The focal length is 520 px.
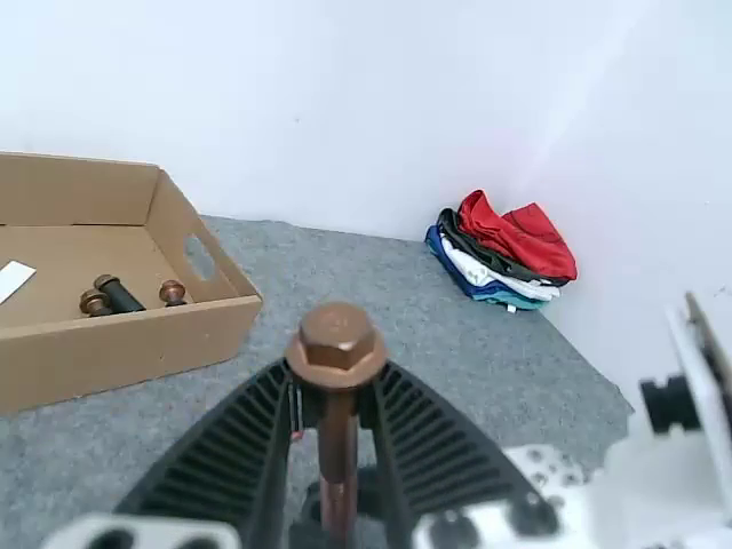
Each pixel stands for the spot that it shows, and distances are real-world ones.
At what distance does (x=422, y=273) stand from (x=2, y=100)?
496 millimetres

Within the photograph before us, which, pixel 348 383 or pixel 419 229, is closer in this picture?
pixel 348 383

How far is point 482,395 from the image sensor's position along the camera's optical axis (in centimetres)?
54.5

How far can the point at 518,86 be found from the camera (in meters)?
0.70

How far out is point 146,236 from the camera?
1.623 feet

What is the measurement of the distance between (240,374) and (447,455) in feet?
1.13

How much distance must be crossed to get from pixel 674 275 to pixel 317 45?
0.51 metres

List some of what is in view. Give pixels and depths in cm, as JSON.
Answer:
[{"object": "copper bolt", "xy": [334, 379], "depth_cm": 11.4}]

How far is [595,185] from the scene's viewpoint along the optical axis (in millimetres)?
737

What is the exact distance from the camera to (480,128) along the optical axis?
2.354ft

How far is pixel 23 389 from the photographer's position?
29.8cm

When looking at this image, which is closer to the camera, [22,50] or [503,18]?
[22,50]

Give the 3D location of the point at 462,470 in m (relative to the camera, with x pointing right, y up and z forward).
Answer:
(0.017, -0.033, 0.088)

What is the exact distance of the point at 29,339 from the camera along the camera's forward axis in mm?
277

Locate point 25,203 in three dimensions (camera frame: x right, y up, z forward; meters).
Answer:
(-0.274, 0.058, 0.419)

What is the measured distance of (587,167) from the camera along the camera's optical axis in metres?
0.75

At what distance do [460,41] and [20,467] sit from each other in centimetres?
58.5

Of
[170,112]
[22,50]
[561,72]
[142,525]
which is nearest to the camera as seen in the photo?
[142,525]
